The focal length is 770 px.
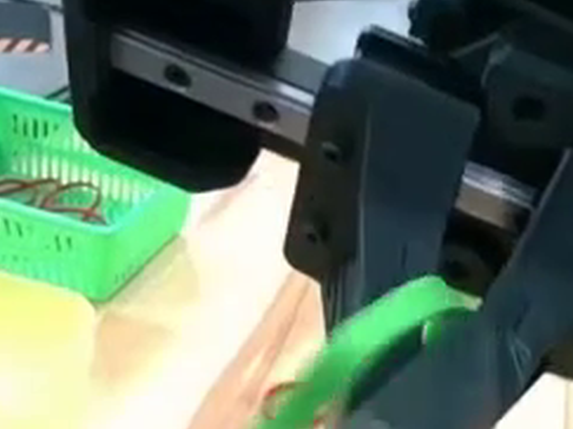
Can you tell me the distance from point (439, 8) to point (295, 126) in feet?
0.125

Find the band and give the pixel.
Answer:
[361,347]

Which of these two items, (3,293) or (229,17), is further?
(3,293)

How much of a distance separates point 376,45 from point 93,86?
0.062 metres

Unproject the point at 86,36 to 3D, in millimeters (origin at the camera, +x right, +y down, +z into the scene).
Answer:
(-38, -35, 165)

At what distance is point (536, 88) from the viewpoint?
5.67 inches

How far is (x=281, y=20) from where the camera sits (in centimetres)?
16.1

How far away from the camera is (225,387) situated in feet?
1.293

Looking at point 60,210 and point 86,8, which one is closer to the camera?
point 86,8

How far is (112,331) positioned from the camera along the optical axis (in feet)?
1.402

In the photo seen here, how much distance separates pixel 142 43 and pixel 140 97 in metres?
0.022

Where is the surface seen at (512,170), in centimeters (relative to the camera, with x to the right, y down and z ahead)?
(4.7, -0.9, 15.3)

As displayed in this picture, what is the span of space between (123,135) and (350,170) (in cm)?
6.4

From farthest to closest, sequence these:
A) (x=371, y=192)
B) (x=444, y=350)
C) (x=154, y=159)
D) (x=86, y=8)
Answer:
(x=154, y=159)
(x=86, y=8)
(x=371, y=192)
(x=444, y=350)

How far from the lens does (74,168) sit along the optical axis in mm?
526

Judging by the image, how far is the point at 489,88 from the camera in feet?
0.484

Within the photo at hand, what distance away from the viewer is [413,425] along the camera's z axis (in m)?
0.071

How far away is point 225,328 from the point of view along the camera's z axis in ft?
1.420
